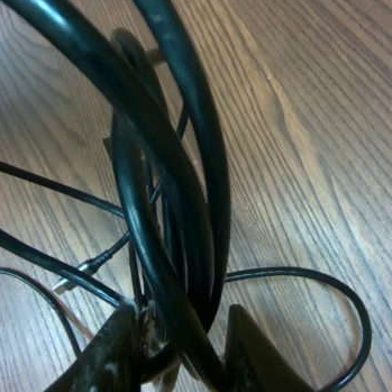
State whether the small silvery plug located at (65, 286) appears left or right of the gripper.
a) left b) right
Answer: a
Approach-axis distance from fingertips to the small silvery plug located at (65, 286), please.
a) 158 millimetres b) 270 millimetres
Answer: a
